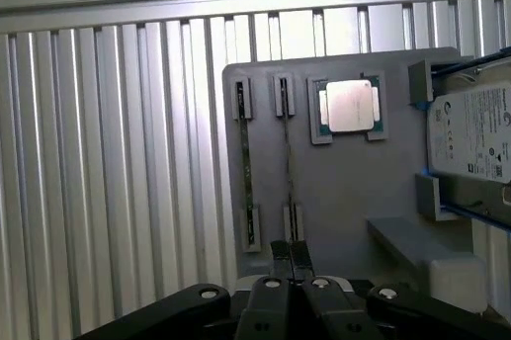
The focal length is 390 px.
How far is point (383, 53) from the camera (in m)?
0.334
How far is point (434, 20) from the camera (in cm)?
34.0
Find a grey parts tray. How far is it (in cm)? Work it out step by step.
Pixel: (354, 177)
Edges: (231, 175), (426, 162)
Apparent size = sqrt((426 - 231)^2 + (175 - 162)^2) = 195 px
Physical size ≈ 16.9 cm
Depth = focal length * physical size / apparent size = 390 * 16.9 / 195 = 33.8 cm
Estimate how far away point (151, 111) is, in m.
0.349
